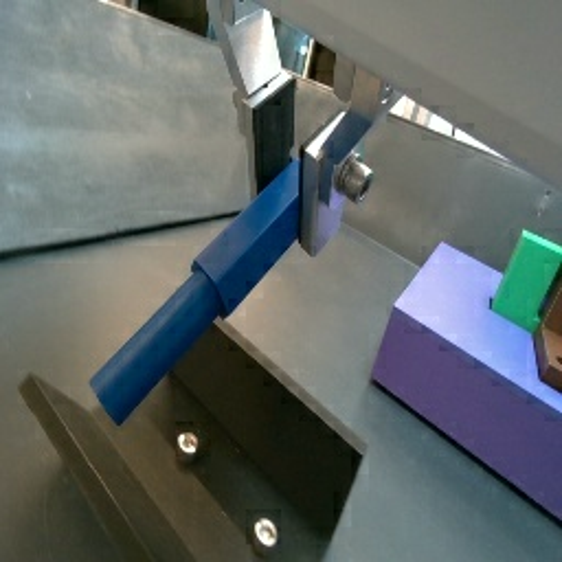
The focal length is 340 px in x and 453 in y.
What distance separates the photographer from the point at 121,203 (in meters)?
0.334

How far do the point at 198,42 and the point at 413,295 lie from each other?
404mm

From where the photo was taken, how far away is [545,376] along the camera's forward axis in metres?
0.228

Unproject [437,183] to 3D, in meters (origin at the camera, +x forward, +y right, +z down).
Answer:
(0.505, 0.242, -0.108)

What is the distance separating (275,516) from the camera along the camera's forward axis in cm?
16.2

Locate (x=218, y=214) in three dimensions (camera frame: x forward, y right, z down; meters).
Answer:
(0.434, -0.071, -0.063)

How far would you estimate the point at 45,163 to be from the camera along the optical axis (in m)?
0.289

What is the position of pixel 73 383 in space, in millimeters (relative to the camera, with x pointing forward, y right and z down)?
(194, -115, 44)

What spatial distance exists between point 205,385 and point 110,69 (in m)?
0.306

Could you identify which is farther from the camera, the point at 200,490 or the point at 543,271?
the point at 543,271

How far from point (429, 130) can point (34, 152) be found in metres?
0.494

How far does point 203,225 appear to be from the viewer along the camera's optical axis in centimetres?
41.0

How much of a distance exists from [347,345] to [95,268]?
220 millimetres

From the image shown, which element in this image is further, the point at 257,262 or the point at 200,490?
the point at 200,490

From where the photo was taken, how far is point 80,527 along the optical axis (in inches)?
5.58

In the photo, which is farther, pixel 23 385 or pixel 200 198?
pixel 200 198

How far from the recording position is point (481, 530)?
0.199 m

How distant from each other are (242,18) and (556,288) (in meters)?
0.303

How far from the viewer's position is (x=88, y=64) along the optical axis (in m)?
0.346

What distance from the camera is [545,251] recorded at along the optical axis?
10.91 inches

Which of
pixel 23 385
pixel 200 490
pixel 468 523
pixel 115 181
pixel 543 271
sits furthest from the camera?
pixel 115 181

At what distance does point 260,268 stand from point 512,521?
211 mm

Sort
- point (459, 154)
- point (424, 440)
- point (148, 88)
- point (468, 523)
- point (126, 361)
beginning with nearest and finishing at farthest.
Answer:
point (126, 361) < point (468, 523) < point (424, 440) < point (148, 88) < point (459, 154)
